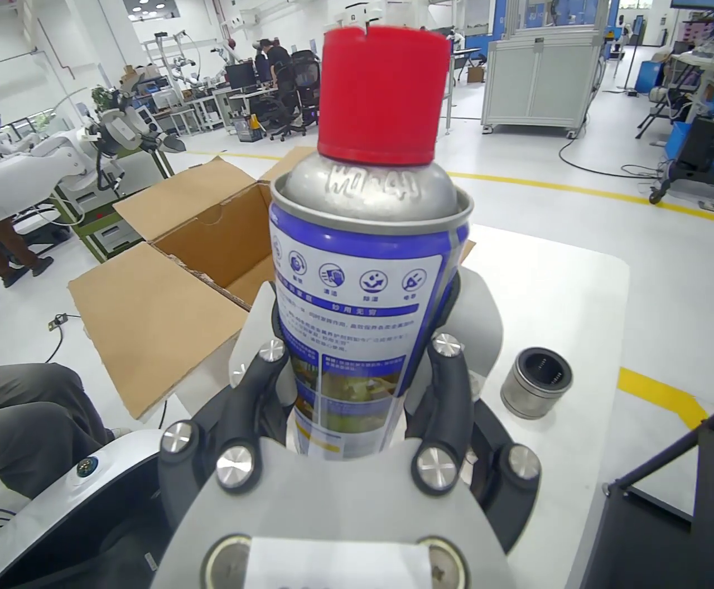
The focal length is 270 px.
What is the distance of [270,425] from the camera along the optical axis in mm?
80

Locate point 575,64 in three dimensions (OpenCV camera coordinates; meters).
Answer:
(2.099, -1.992, 2.138)

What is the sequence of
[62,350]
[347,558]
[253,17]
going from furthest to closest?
[253,17] > [62,350] > [347,558]

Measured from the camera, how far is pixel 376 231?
6.3 cm

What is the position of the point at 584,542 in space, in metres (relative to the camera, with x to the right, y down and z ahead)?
(0.615, 0.657, 0.579)

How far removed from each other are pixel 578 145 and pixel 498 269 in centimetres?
302.6

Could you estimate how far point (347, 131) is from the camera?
0.07 metres

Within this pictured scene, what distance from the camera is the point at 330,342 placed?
3.25 inches

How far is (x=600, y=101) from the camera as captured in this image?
3.29m

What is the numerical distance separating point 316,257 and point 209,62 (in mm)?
7498

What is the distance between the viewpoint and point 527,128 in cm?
289.5

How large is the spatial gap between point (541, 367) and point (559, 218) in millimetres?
1786

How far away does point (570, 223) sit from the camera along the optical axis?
1516 millimetres

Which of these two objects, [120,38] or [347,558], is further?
[120,38]

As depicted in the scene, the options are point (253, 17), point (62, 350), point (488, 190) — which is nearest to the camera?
point (62, 350)

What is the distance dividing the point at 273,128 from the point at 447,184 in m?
5.52

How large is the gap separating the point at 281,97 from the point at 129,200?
4.76m

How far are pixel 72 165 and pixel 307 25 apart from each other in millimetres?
6385

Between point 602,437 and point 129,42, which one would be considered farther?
point 129,42

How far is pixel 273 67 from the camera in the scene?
397.0cm

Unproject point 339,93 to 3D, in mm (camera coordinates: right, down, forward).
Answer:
(-1, -46, 63)

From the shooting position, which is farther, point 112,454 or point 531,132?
point 531,132

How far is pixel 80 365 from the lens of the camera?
4.410 feet
